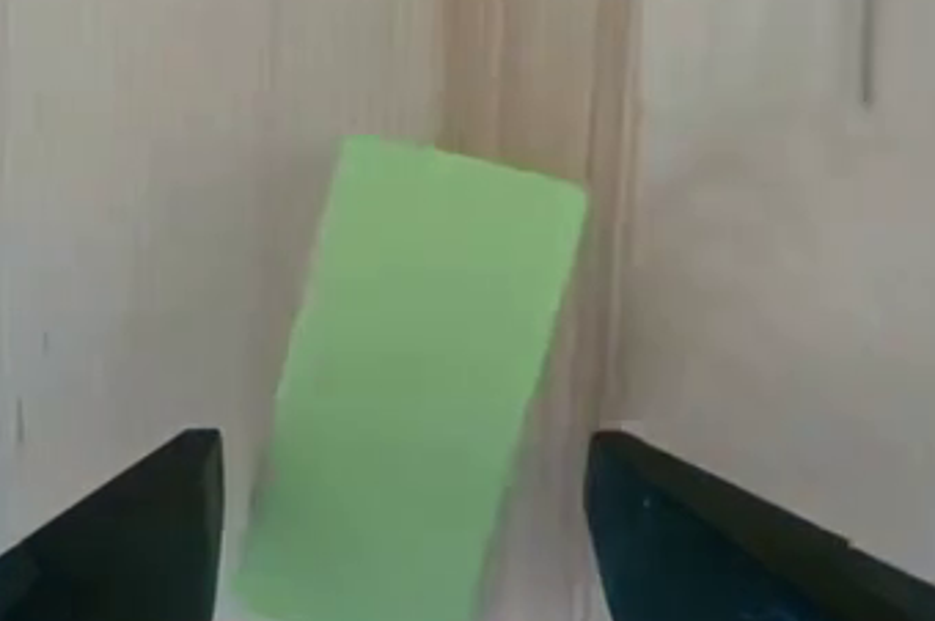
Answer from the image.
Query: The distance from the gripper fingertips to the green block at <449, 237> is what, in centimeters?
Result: 2.9
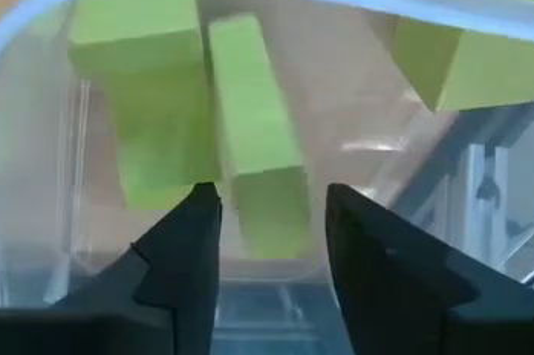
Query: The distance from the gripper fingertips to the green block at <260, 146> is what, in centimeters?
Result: 1.7
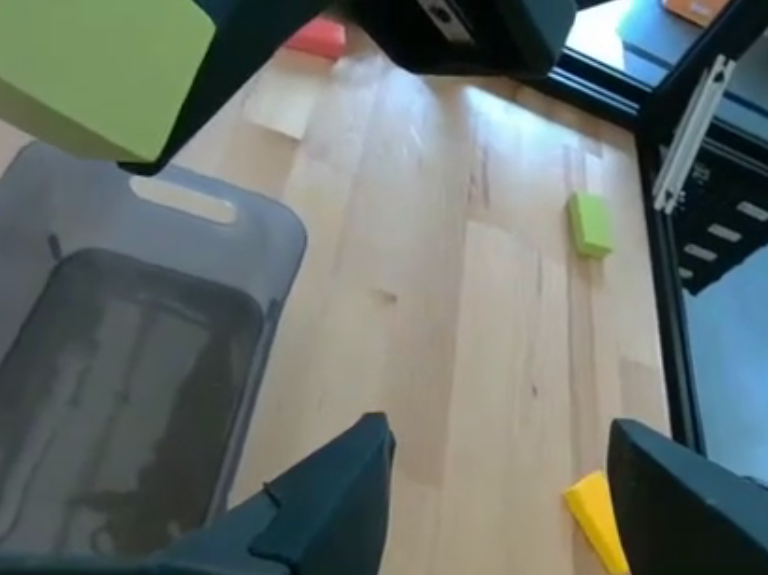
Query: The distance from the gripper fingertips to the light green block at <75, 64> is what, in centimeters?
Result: 9.5
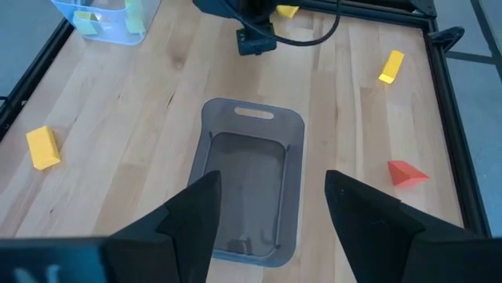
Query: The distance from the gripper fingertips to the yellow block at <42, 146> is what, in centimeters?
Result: 41.9
